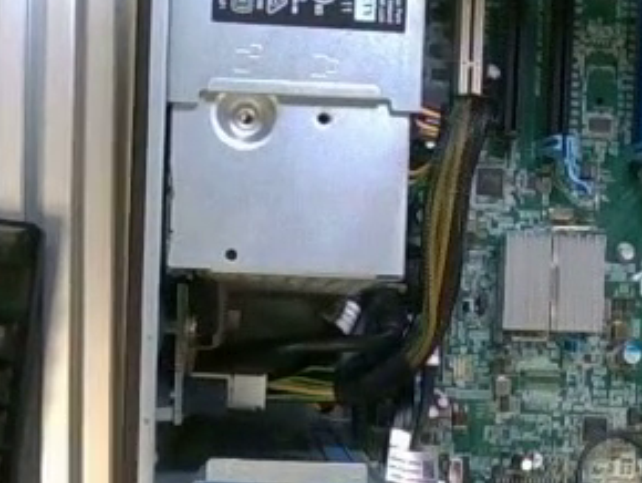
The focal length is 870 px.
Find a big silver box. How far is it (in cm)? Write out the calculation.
Position in the image: (291, 116)
Endpoints: (169, 54), (421, 54)
Size in pixels = 421 - 169 = 252 px
True size ≈ 6.6 cm
Depth = focal length × true size / size in pixels = 870 × 6.6 / 252 = 22.8 cm
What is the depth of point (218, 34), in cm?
22.5
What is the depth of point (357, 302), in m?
0.385
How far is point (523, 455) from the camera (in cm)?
38.6
